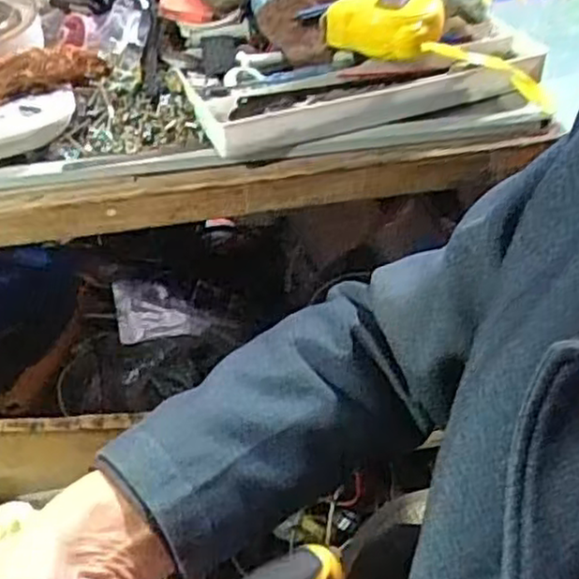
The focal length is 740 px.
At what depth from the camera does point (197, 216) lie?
0.542 metres

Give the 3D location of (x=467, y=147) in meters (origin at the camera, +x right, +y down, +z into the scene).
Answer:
(0.131, -0.104, 0.539)

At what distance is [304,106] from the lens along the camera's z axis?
526 millimetres

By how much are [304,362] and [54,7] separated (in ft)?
1.369

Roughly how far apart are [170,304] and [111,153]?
0.329m

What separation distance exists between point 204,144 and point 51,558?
1.027 feet

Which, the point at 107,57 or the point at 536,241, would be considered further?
the point at 107,57

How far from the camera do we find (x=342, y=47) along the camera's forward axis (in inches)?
22.65

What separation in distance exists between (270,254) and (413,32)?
0.366 metres

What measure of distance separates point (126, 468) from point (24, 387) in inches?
20.09

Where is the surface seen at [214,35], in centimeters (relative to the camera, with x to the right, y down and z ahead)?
(-6.1, -20.7, 59.7)

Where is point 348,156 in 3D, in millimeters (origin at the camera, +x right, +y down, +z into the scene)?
(43, -97, 539)

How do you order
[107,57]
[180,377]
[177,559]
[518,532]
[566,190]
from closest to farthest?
[518,532]
[566,190]
[177,559]
[107,57]
[180,377]

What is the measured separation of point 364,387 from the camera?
0.421 meters

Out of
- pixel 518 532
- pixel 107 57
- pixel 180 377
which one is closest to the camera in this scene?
pixel 518 532

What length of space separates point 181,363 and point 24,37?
0.379 metres

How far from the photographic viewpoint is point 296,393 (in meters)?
0.407

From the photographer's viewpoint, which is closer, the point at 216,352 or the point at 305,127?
the point at 305,127

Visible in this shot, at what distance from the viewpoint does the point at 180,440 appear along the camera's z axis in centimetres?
38.5

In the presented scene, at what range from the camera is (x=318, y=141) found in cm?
53.7

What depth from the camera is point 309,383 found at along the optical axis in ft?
1.348

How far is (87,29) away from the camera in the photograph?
593mm
